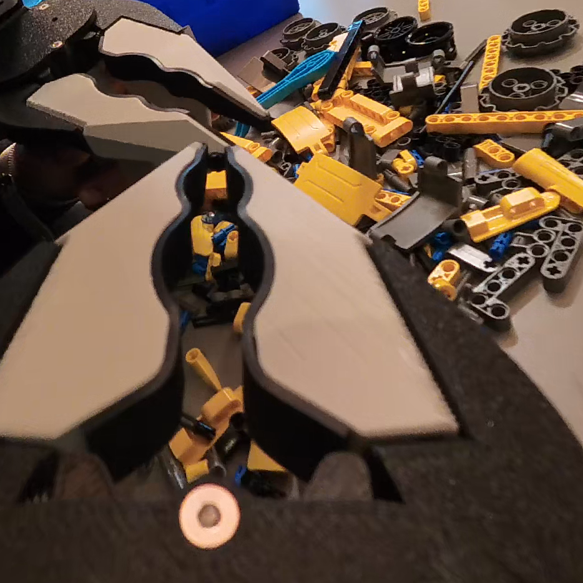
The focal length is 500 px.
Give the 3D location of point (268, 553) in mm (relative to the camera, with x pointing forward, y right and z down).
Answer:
(55, -3, 25)

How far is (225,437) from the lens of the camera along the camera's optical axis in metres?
0.200

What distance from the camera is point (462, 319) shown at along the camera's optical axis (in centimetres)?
8.7

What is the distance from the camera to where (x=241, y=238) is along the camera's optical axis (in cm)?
11.4

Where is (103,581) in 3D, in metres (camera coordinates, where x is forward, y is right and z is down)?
(0.051, -0.018, 0.026)

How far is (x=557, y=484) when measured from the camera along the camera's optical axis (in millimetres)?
69

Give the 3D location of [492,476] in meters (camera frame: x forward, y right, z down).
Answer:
(0.069, 0.023, 0.020)

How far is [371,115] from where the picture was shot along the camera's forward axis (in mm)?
299

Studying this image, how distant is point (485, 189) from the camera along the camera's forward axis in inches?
9.50

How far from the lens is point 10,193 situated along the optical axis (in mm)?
292

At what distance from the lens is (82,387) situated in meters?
0.070

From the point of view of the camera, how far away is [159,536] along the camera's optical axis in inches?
2.15
